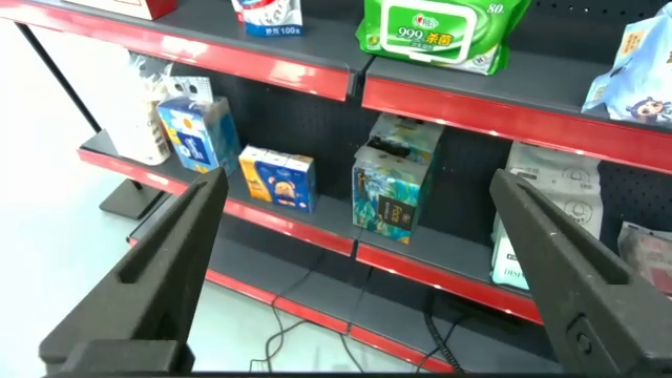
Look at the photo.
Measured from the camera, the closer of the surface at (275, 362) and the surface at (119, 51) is the surface at (119, 51).
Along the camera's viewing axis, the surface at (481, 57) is 43.0 cm out.
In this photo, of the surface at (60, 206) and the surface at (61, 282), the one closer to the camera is the surface at (61, 282).
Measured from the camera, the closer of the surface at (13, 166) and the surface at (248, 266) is the surface at (248, 266).
